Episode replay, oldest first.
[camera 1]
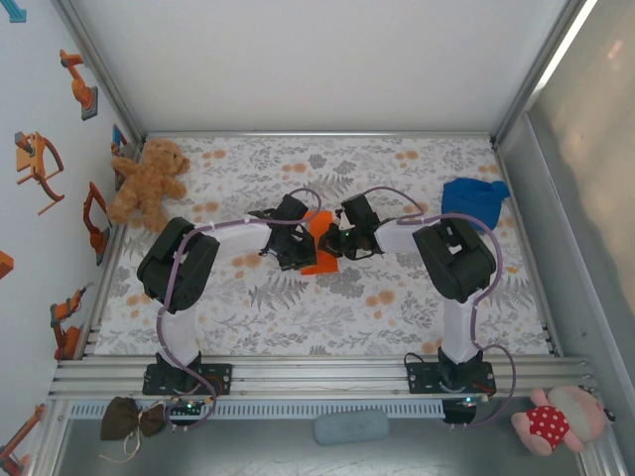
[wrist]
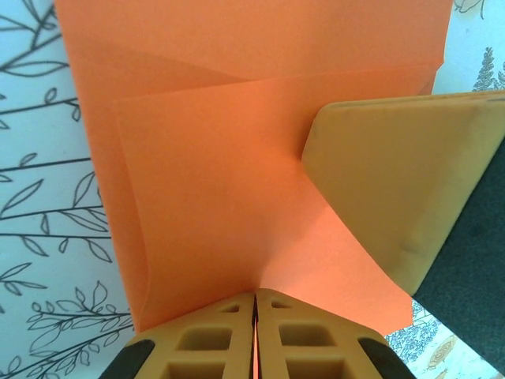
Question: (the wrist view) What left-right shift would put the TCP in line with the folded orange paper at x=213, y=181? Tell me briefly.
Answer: 1.0 centimeters left.

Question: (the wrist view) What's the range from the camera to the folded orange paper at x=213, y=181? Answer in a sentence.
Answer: I'd estimate 6.9 centimeters.

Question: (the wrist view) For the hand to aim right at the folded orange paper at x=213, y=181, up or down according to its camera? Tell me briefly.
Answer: Up, in its own frame.

